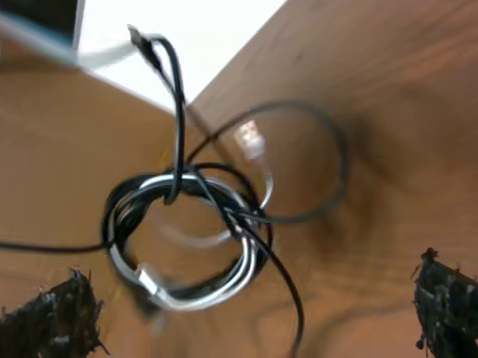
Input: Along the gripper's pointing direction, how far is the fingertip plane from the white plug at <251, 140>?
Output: 40.9 cm
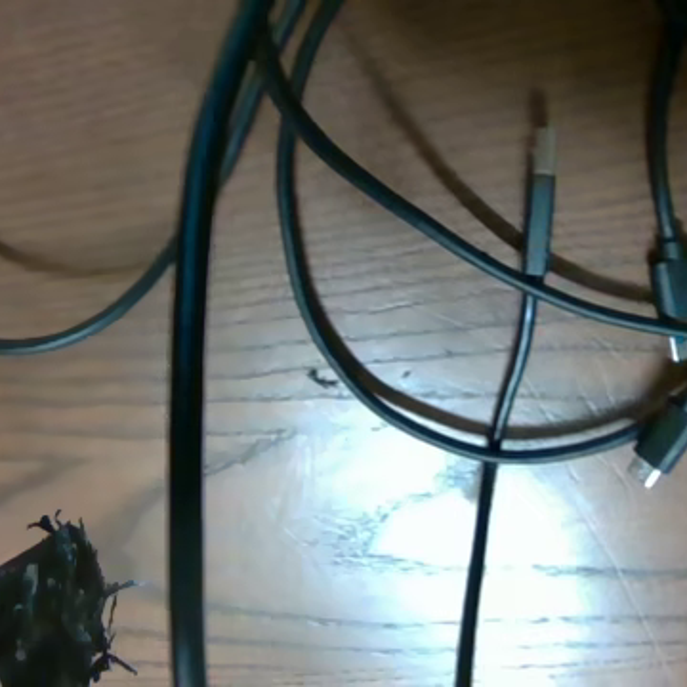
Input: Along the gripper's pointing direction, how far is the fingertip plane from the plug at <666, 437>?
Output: 8.0 cm
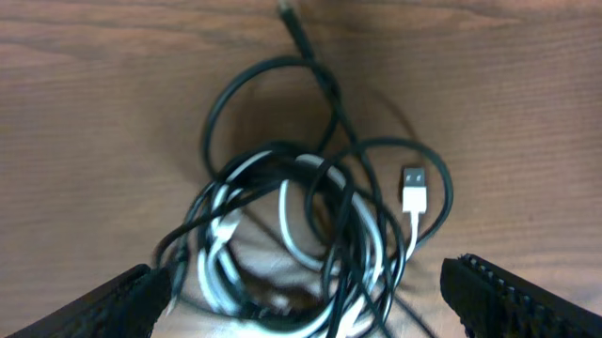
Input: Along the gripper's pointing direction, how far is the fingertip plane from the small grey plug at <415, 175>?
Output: 9.9 cm
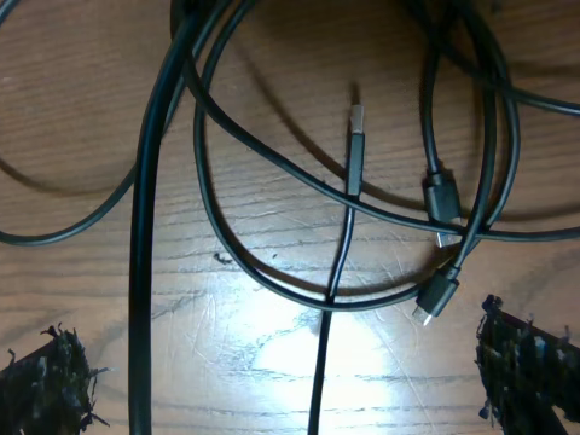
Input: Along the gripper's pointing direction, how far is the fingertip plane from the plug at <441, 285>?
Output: 8.0 cm
